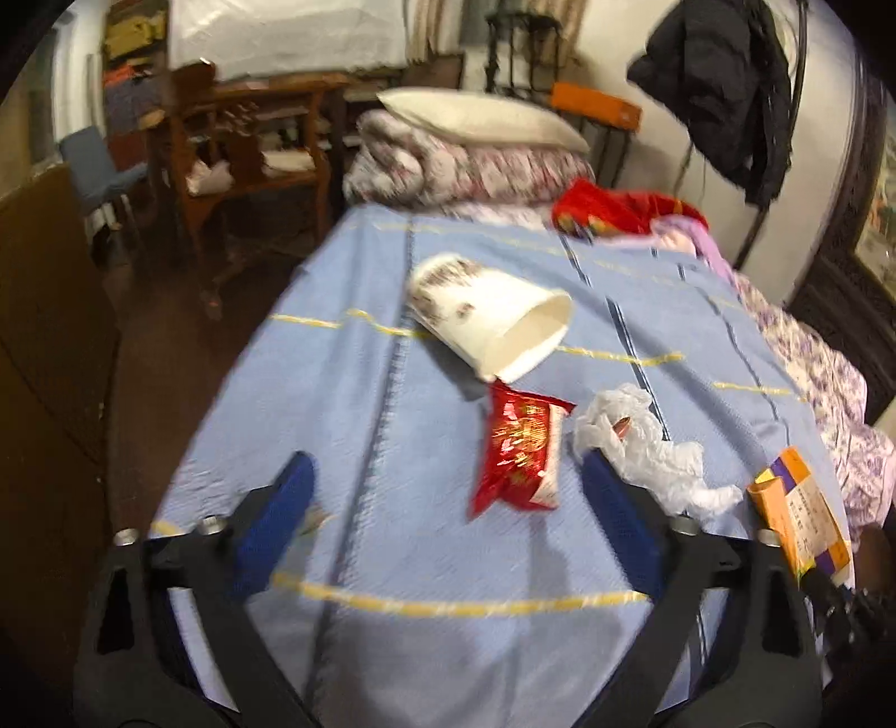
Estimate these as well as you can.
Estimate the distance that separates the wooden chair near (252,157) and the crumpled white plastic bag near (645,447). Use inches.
The Euclidean distance from the wooden chair near (252,157) to the crumpled white plastic bag near (645,447) measures 37.1 inches.
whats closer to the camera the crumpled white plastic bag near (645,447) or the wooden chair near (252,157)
Between the crumpled white plastic bag near (645,447) and the wooden chair near (252,157), the one that comes first in depth is the crumpled white plastic bag.
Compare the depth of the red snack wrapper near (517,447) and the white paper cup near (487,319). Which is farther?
Depth comparison of the red snack wrapper near (517,447) and the white paper cup near (487,319): the farther is the white paper cup.
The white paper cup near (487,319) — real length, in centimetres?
In real life, the white paper cup near (487,319) is about 10.3 centimetres long.
